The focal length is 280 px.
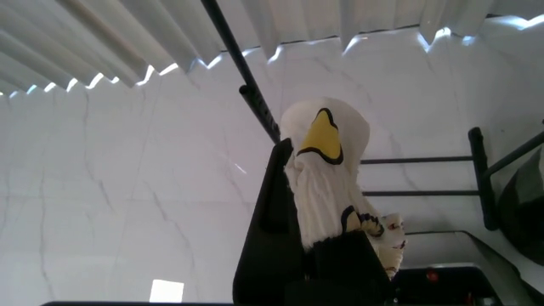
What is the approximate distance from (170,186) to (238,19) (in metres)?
0.90

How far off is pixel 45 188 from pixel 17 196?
194 mm

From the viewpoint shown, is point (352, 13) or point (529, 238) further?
point (352, 13)

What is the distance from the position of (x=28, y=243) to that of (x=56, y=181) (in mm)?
349

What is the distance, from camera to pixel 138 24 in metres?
1.38

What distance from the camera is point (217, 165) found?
1373 mm

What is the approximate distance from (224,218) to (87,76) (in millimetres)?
1365

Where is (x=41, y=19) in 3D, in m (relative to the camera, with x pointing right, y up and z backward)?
(-1.122, 0.665, -1.323)

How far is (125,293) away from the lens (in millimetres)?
1244

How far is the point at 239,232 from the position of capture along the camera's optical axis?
122.8cm

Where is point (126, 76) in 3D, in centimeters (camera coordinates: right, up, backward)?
(-87.9, 47.5, -165.5)

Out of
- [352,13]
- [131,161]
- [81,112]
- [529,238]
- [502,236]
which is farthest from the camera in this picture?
[81,112]

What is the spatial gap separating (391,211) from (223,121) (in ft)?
2.97

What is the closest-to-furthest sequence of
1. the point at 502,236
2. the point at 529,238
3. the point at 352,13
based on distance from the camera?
the point at 529,238 < the point at 502,236 < the point at 352,13

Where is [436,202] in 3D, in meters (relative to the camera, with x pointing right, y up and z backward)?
(0.652, -0.188, -1.077)

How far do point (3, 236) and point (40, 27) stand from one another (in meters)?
1.16

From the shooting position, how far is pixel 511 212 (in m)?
0.90

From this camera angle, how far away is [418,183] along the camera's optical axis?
111.8 cm

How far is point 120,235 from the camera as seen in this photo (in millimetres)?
1362

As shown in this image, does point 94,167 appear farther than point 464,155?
Yes

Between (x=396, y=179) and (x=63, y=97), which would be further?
(x=63, y=97)

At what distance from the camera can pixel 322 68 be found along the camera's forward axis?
141.1 cm

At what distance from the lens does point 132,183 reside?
1462 millimetres
